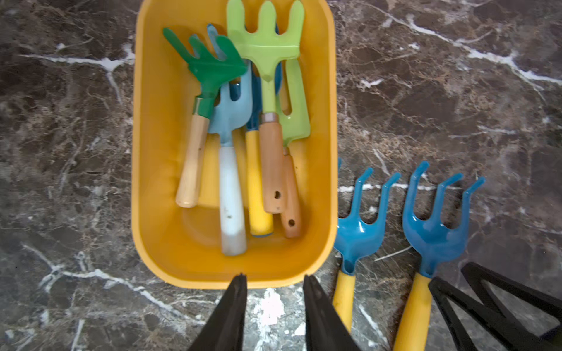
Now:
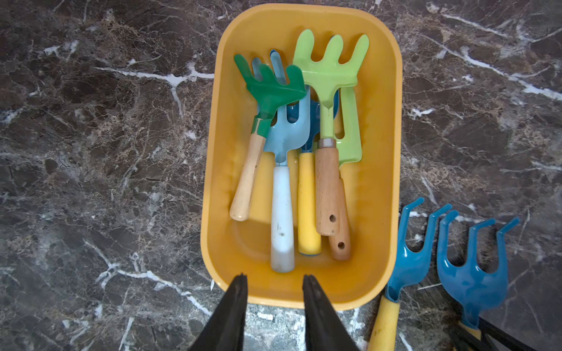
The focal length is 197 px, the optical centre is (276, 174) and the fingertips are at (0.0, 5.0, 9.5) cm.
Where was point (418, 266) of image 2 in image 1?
[372, 237]
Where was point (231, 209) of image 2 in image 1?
[176, 196]
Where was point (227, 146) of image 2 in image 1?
[166, 130]
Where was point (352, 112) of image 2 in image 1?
[298, 86]
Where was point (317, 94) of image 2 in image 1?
[258, 68]
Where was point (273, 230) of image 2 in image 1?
[221, 214]
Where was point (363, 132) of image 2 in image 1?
[311, 106]
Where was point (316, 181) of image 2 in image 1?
[261, 159]
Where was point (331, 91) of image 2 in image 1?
[273, 64]
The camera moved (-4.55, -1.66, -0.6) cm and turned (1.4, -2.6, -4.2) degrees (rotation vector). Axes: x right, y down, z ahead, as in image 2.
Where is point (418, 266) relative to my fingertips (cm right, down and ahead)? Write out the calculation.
Same point in image 1: (372, 237)
Lens distortion: small
Without the rotation = (372, 237) rotated by (-1.4, 2.6, 4.2) degrees = (379, 251)
Disparity in x = 379 − 418 = -39 px
Pixels from centre = 379 − 276 = 103 px
Depth = (focal length × move right − pixels from centre × move ahead) ÷ disparity = (197 × (-4.55) − 103 × (-0.6)) ÷ (-39) = (-896.35 − (-61.8)) ÷ (-39) = -834.55 ÷ (-39) = 21.4 cm
Right of the camera ≈ 15.5 cm
Down from the camera ≈ 9.4 cm
From the fingertips = (right, down, depth) − fingertips = (15.5, 9.4, 21.4) − (0.0, 5.0, 9.5) = (15.5, 4.4, 11.9) cm
Is that point where the fingertips would close? no
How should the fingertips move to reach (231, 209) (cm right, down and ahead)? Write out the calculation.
Same point in image 1: (176, 196)
Lens distortion: small
Without the rotation = (176, 196) rotated by (-1.4, 2.6, 4.2) degrees = (185, 193)
Disparity in x = 185 − 231 = -46 px
Pixels from centre = 185 − 276 = -91 px
Depth = (focal length × move right − pixels from centre × move ahead) ÷ disparity = (197 × (-4.55) − (-91) × (-0.6)) ÷ (-46) = (-896.35 − 54.6) ÷ (-46) = -950.95 ÷ (-46) = 20.7 cm
Right of the camera ≈ -4.7 cm
Down from the camera ≈ 3.5 cm
From the fingertips = (right, down, depth) − fingertips = (-4.7, 3.5, 20.7) − (0.0, 5.0, 9.5) = (-4.7, -1.5, 11.2) cm
Is that point where the fingertips would close? no
